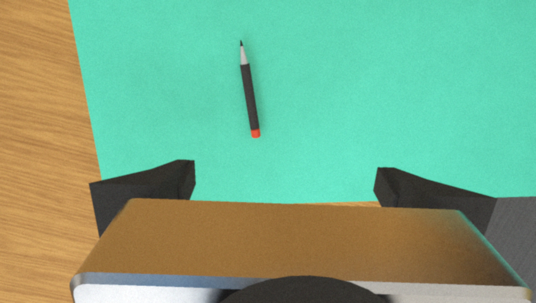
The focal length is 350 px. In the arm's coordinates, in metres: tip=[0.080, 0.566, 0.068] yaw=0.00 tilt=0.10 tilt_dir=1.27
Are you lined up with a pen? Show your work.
Pen: pixel (249, 93)
Where the gripper would land: (271, 103)
Offset right in the picture ≈ -0.020 m
Offset up in the picture ≈ 0.009 m
Picture right, in the arm's axes = (cos(yaw), sin(yaw)) = (cos(0.00), sin(0.00)) = (1.000, 0.000)
Picture up, in the arm's axes = (-sin(yaw), cos(yaw)) = (0.000, 1.000)
Move = offset right * picture right + offset up * picture up = -0.020 * (1.000, 0.000) + 0.009 * (0.000, 1.000) = (-0.020, 0.009) m
Target = tip + move = (0.080, 0.566) + (-0.020, 0.009) = (0.060, 0.575) m
Length of the move = sqrt((-0.020)^2 + 0.009^2) = 0.022 m
Lined up (within 0.02 m)? 0.022 >= 0.02, so no
